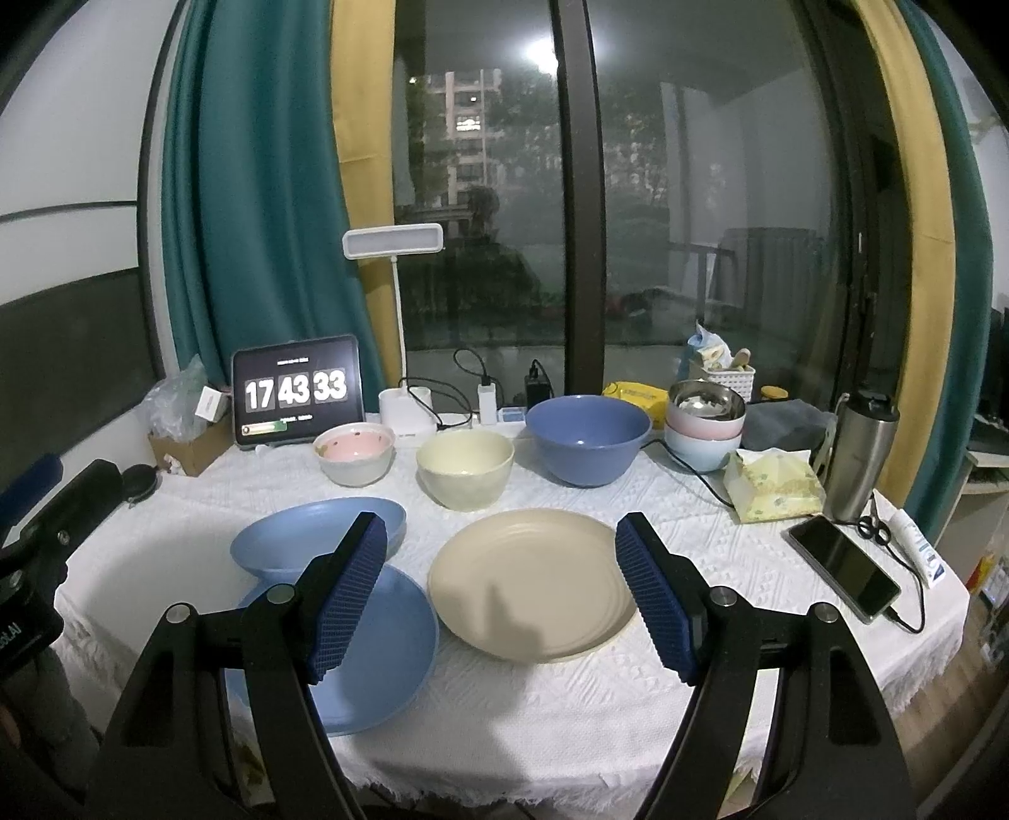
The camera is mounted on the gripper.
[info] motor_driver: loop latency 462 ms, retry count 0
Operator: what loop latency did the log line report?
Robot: 462 ms
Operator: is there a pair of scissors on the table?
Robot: yes, there is
Operator: Which lies at a shorter distance from the camera: the beige plate at pixel [536, 586] or the flat blue plate at pixel [378, 643]?
Robot: The flat blue plate.
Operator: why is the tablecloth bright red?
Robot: it isn't red, the tablecloth is white.
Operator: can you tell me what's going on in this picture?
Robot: two black gripper jaws with blue pads reach over a white-covered table with plates, bowls and assorted household items, in front of a dark window with teal and yellow curtains.
